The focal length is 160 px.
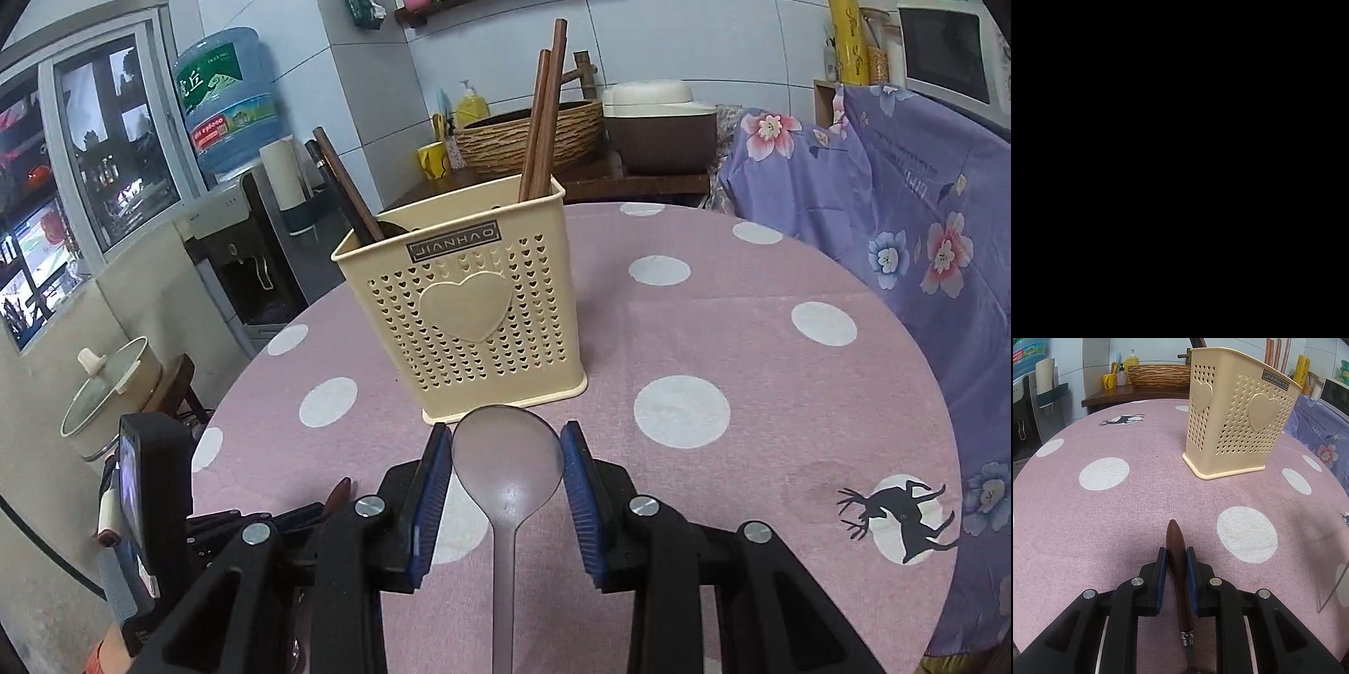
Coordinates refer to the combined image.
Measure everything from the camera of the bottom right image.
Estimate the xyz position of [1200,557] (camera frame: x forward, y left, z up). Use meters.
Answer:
(0.130, -0.017, -0.044)

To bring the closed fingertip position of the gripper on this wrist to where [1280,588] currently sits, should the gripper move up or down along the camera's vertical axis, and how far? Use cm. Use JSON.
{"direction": "down", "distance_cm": 3.8}

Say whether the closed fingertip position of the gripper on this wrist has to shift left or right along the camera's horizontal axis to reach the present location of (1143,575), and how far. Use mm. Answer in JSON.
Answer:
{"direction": "left", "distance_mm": 18}

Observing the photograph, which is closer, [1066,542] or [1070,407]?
[1066,542]

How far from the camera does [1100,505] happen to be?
0.154 metres

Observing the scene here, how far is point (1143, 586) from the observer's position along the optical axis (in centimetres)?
7.2

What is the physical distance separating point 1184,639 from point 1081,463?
0.814 feet

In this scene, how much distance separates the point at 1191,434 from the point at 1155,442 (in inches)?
3.27

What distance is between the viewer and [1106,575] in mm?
110

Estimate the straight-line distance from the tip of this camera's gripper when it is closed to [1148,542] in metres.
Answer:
0.027

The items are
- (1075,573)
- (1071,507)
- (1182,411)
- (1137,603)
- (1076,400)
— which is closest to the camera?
(1137,603)

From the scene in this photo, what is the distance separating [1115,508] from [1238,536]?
0.417 feet

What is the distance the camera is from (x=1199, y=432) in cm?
16.4

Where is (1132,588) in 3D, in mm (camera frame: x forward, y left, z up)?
(69, 24, -41)

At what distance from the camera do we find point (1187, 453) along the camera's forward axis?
0.691 ft

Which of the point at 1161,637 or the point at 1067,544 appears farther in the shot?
the point at 1067,544

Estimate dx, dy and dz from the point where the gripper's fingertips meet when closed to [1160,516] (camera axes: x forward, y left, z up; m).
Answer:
(0.024, 0.016, 0.029)

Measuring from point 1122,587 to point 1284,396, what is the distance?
24.0 cm

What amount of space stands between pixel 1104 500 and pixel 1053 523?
6.7 cm

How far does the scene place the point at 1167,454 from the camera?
22.3 cm

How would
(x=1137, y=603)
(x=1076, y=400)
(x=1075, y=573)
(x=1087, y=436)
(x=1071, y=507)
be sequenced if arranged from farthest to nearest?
1. (x=1076, y=400)
2. (x=1087, y=436)
3. (x=1071, y=507)
4. (x=1075, y=573)
5. (x=1137, y=603)

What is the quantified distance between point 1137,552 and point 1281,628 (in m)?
0.119

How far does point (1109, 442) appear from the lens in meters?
0.241

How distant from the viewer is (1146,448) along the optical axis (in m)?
0.231

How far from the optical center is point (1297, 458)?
0.999ft

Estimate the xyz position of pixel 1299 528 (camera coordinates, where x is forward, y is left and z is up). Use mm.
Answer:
(163, -156, -27)

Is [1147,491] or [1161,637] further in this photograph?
[1147,491]
